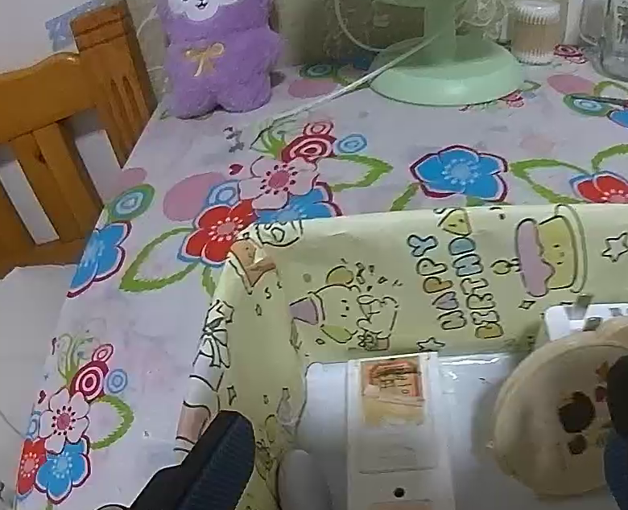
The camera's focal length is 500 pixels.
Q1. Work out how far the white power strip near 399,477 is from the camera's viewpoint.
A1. 18.2 centimeters, roughly.

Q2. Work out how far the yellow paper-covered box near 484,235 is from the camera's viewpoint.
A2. 19.0 centimeters, roughly.

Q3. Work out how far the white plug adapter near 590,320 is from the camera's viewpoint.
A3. 16.4 centimeters, roughly.

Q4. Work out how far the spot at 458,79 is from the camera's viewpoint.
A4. 46.0 centimeters, roughly.

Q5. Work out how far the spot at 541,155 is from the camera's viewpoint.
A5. 37.6 centimeters, roughly.

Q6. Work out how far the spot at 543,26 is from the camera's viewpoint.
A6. 49.1 centimeters, roughly.

